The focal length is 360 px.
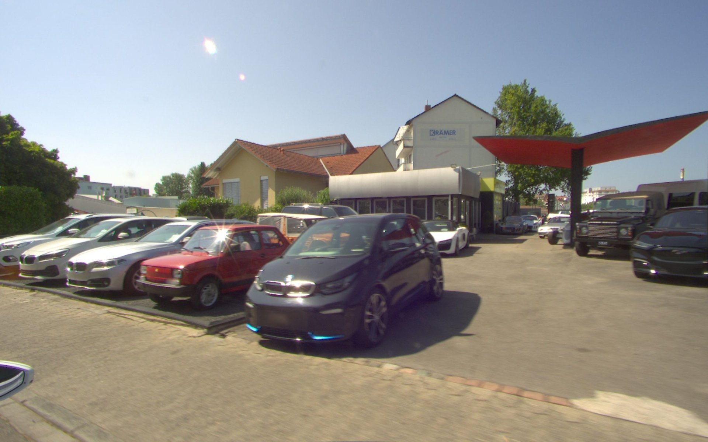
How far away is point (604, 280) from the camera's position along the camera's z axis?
27.9 ft

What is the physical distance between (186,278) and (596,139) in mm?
13055

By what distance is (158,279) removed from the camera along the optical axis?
5782 mm

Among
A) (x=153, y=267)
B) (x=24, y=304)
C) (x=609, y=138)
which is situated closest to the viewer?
(x=153, y=267)

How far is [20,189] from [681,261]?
2029 cm

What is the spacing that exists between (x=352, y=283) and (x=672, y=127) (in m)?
13.5

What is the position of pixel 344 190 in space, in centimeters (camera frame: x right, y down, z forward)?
(-59, -206, 2068)

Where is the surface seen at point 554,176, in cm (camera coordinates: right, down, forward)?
(2350, -585, 4263)

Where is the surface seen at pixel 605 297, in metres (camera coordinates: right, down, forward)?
(4.54, 1.21, 6.54)

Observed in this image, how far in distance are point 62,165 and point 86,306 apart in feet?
45.9

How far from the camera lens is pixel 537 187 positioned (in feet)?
148

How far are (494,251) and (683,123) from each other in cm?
693

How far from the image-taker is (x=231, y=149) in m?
26.5

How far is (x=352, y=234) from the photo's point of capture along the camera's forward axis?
634 cm

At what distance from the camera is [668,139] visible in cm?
1381

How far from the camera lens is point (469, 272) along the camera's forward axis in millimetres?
9639

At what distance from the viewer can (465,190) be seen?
17.6 m

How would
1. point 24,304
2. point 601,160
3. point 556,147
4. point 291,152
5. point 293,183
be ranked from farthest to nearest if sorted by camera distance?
point 291,152, point 293,183, point 601,160, point 556,147, point 24,304

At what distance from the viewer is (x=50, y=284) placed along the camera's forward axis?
849cm

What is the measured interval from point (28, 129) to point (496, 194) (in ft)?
96.4

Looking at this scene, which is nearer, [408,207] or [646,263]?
[646,263]

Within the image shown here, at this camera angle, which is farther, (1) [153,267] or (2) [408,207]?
(2) [408,207]

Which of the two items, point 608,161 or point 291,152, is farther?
point 291,152
